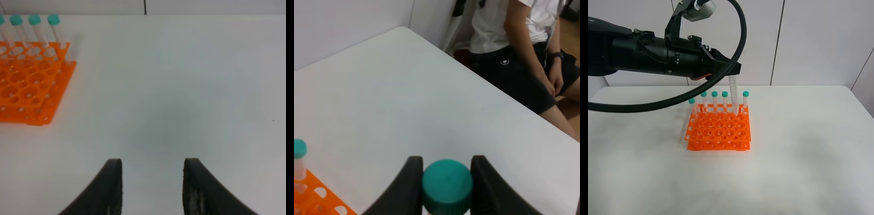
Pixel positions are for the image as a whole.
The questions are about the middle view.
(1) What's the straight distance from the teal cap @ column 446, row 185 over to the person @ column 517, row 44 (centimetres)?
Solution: 88.9 cm
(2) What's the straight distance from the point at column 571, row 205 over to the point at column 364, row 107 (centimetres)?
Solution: 40.5 cm
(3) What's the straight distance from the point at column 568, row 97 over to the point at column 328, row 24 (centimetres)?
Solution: 97.2 cm
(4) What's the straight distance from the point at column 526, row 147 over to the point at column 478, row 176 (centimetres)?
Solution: 47.2 cm
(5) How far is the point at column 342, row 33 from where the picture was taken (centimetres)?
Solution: 52.9 cm
